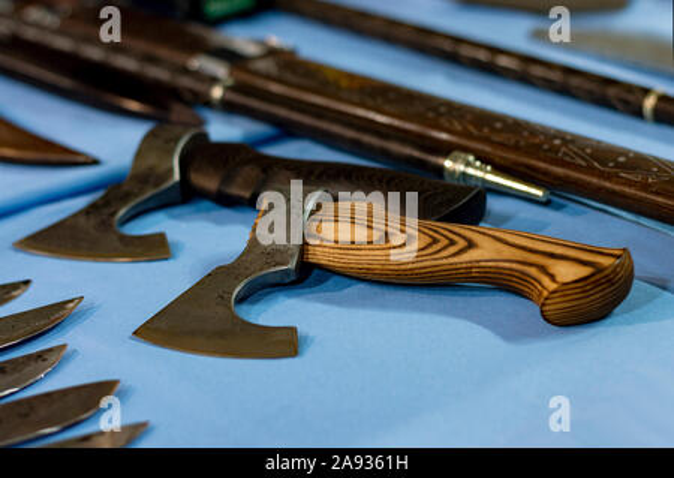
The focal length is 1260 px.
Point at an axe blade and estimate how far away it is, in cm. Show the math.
Position in the image: (123, 206)
Edge pixels: (59, 256), (204, 134)
Span in pixels = sqrt((204 - 59)^2 + (256 - 134)^2) = 189 px
Actual span: about 11.9 cm
Depth = focal length * actual span / span in pixels = 1260 * 11.9 / 189 = 79.3 cm
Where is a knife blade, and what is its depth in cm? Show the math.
Position in the image: (104, 438)
Edge pixels: (39, 447), (144, 430)
Span in pixels = sqrt((144 - 39)^2 + (447 - 430)^2) = 106 px
Actual span: about 5.3 cm
Depth = focal length * actual span / span in pixels = 1260 * 5.3 / 106 = 63.0 cm
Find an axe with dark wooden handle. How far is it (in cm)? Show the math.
Position in the image: (390, 259)
Edge pixels: (138, 331), (628, 255)
Span in pixels = sqrt((628 - 138)^2 + (331 - 255)^2) = 496 px
Actual span: about 27.0 cm
Depth = focal length * actual span / span in pixels = 1260 * 27.0 / 496 = 68.6 cm
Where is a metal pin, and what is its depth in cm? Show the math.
Position in the image: (489, 177)
Edge pixels: (445, 162), (548, 197)
Span in pixels = sqrt((548 - 445)^2 + (197 - 162)^2) = 109 px
Actual span: about 6.9 cm
Depth = focal length * actual span / span in pixels = 1260 * 6.9 / 109 = 79.8 cm
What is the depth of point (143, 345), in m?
0.69
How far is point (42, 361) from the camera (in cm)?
67.5
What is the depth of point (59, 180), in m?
0.85
